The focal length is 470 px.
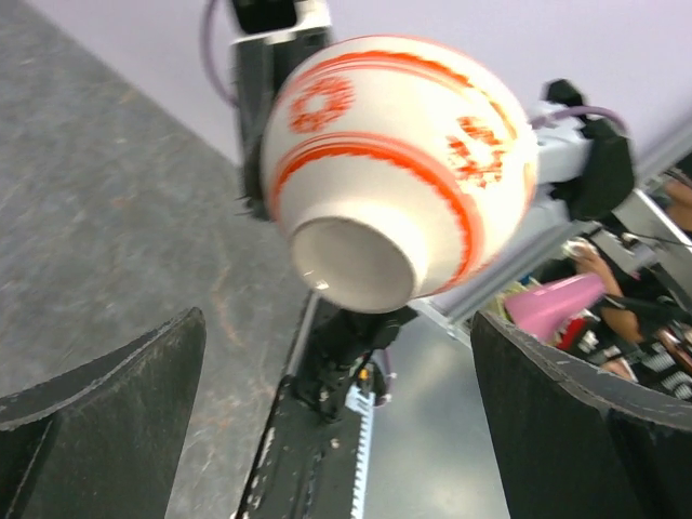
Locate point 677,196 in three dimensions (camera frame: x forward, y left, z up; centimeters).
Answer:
(88.9, -63.6, 12.1)

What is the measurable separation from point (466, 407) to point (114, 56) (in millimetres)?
804

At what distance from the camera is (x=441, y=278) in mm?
171

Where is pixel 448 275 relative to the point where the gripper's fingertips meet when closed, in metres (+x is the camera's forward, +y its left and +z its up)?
(0.022, -0.039, 0.013)

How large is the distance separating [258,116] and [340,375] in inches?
16.47

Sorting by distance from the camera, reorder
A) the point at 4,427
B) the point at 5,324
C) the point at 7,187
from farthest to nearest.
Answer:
the point at 7,187 > the point at 5,324 > the point at 4,427

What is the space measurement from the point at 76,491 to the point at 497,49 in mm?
756

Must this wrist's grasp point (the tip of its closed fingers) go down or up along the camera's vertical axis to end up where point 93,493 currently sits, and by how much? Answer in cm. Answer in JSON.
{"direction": "down", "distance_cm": 2.2}

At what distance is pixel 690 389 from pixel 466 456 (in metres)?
3.050

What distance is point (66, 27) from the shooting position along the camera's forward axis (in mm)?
726

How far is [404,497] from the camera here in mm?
538

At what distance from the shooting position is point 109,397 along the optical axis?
86mm

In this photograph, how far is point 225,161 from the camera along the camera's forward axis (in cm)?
76.9

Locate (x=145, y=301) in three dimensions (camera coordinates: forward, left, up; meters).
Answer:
(0.480, 0.207, -0.043)

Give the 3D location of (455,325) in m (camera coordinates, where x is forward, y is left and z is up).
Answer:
(0.896, -0.210, -0.128)

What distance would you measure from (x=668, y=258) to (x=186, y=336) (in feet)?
3.458

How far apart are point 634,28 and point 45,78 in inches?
31.88

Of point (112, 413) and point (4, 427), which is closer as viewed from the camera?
point (4, 427)

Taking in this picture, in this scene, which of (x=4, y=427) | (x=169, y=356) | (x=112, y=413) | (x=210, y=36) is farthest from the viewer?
(x=210, y=36)

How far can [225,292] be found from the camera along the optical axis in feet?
1.864

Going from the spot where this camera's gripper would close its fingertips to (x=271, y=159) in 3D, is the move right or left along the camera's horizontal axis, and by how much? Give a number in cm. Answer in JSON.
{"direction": "left", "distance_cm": 2.5}

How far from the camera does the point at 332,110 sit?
15.5 centimetres

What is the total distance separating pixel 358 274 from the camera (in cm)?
16.4

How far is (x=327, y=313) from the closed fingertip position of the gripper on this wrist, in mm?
508

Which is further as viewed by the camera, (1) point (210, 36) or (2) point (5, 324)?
(1) point (210, 36)

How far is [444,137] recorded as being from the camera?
0.148 metres

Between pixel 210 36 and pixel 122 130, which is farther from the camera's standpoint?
pixel 210 36
